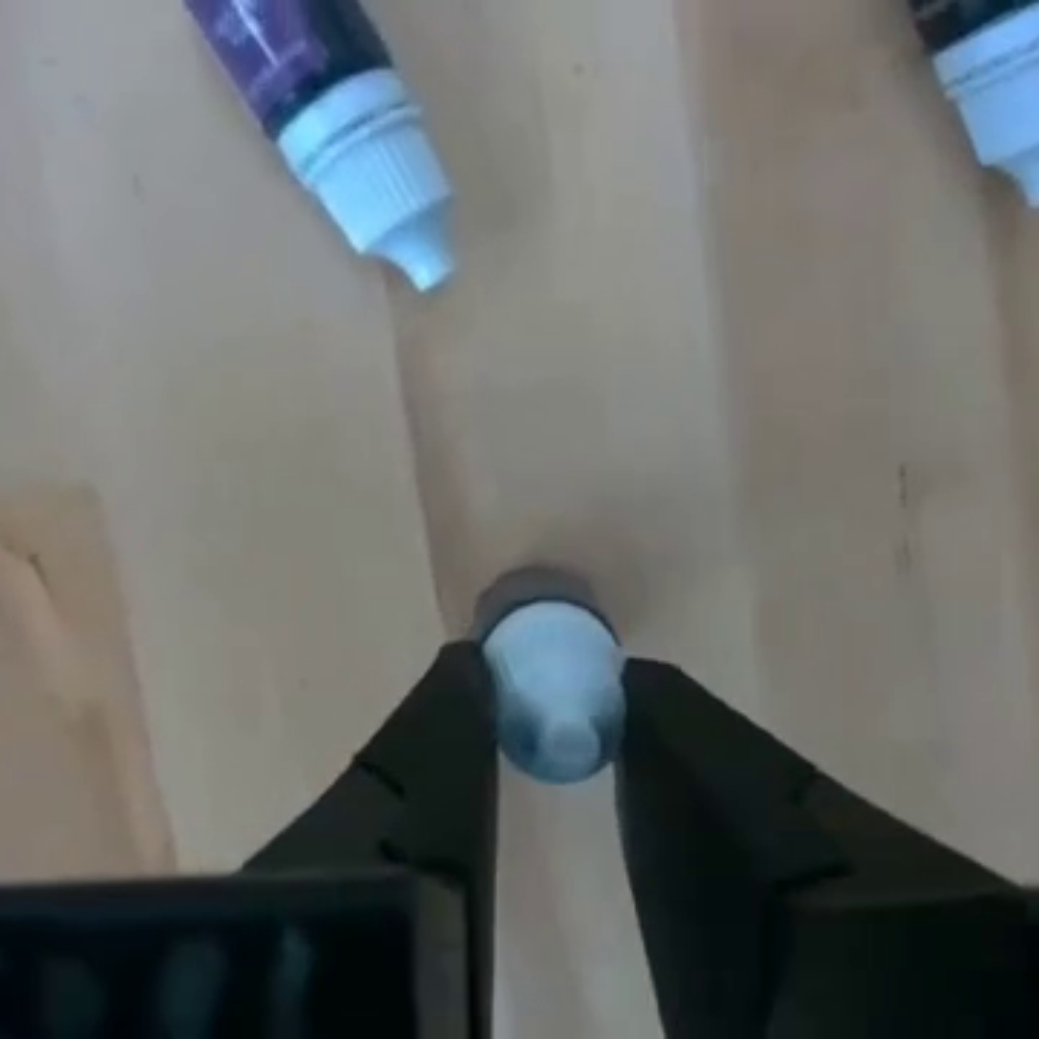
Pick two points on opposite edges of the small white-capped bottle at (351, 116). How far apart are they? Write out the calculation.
True size ≈ 1.7 cm
Edge pixels: (287, 159), (403, 83)
Apparent size = √((403 - 287)² + (159 - 83)²) = 139 px
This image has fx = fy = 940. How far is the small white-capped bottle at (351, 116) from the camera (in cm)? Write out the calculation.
Distance = focal length × true size / apparent size = 940 × 1.7 / 139 = 11.5 cm
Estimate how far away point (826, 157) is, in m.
0.13
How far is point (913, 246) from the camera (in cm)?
13.6
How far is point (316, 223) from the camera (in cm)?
12.6
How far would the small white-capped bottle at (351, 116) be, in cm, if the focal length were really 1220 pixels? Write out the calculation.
Distance = focal length × true size / apparent size = 1220 × 1.7 / 139 = 14.9 cm
